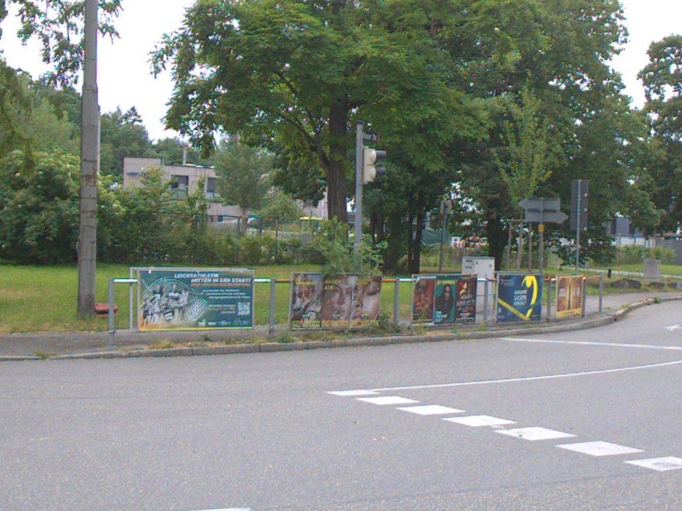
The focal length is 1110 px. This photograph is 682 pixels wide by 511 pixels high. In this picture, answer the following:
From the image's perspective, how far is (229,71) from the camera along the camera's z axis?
2308cm

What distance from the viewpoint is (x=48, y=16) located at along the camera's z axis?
2318 cm

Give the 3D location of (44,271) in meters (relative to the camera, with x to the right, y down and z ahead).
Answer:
(-8.46, 0.45, 31.73)

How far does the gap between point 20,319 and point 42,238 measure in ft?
66.7

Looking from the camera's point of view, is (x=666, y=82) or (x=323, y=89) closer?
(x=323, y=89)

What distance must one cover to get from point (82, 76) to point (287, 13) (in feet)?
14.9

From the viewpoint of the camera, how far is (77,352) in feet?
53.3

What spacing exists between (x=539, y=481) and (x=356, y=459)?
1.35 m

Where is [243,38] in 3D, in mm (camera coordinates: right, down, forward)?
(-1987, -4210, 22417)

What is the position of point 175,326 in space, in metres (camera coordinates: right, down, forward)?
(-2.54, 1.05, 17.09)

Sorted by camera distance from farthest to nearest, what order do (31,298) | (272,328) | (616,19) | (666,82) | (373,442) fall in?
(666,82)
(616,19)
(31,298)
(272,328)
(373,442)

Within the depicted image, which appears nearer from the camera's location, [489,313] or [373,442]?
[373,442]

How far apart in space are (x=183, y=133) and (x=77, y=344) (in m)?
9.39

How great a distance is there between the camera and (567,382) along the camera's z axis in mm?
12771

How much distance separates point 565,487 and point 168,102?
1877 centimetres

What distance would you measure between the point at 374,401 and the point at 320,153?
46.7ft

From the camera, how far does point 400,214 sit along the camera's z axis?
43.2m

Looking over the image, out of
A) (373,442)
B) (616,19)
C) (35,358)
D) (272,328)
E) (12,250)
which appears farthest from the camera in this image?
(616,19)

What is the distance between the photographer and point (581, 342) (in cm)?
1932

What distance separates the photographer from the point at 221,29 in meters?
22.9

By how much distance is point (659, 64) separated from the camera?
56.4 m

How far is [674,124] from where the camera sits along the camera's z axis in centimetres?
5392

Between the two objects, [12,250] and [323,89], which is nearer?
[323,89]
